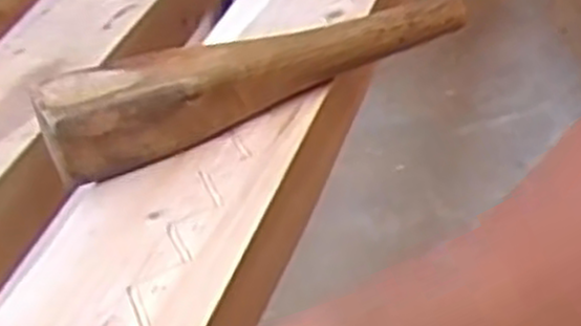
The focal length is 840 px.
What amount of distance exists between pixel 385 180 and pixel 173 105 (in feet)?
3.520

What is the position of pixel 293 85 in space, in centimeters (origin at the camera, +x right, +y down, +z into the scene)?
(0.2, -4.8, 51.7)

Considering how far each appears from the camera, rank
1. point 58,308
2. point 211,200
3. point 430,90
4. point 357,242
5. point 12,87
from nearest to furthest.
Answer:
point 58,308 < point 211,200 < point 12,87 < point 357,242 < point 430,90

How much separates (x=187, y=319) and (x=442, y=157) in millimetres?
1246

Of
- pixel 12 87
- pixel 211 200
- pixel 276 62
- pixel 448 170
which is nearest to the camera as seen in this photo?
pixel 211 200

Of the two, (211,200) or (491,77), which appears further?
(491,77)

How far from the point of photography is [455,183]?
1.496 m

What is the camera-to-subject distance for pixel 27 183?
543mm

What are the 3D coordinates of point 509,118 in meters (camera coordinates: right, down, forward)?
(0.428, -0.086, 1.633)

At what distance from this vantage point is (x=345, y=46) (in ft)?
1.735

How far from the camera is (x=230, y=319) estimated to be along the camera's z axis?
1.286ft

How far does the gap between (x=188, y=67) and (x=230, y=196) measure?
85 millimetres

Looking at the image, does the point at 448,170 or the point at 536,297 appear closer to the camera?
the point at 536,297

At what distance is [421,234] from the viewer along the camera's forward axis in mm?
1406

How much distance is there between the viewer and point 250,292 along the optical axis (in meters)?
0.415

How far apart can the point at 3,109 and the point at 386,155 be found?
1.095 meters

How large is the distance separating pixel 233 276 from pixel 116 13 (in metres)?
0.359

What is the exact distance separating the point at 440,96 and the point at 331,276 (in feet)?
1.882

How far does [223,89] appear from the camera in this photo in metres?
0.487

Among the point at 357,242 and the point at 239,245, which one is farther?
the point at 357,242

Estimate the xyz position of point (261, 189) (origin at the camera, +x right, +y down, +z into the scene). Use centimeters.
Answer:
(-1.6, 1.4, 45.4)

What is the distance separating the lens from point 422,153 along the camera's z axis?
63.01 inches

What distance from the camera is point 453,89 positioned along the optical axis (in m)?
1.717
